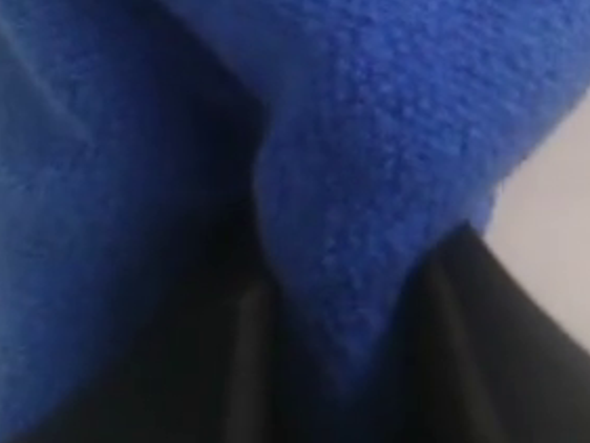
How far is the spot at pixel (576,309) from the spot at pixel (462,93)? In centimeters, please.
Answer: ~6.4 centimetres.
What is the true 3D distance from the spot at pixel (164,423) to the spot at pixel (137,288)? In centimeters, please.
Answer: ~4.1 centimetres.
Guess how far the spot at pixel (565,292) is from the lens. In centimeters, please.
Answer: ~15.0 centimetres.
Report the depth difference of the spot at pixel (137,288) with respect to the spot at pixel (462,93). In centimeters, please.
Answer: ~2.1 centimetres.
